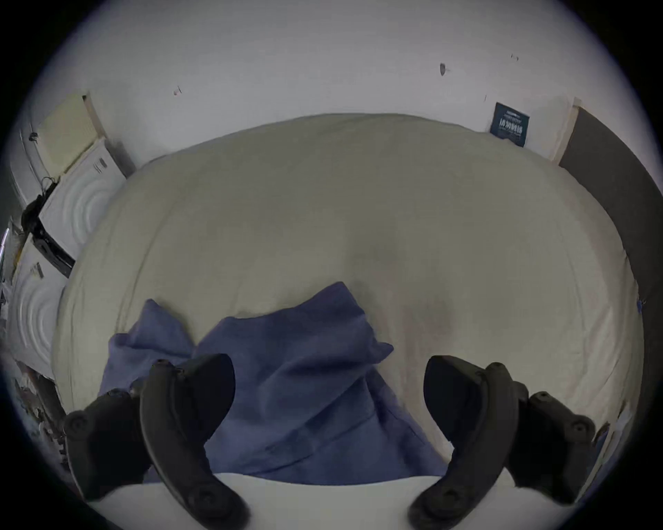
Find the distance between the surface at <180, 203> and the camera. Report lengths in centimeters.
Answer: 30.6
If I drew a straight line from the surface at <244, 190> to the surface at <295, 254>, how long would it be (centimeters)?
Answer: 17.6
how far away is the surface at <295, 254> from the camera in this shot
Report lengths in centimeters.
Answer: 20.4
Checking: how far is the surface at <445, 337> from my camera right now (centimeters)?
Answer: 14.2
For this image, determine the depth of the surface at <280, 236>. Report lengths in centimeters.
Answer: 22.0
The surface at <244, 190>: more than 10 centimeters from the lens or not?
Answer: Yep
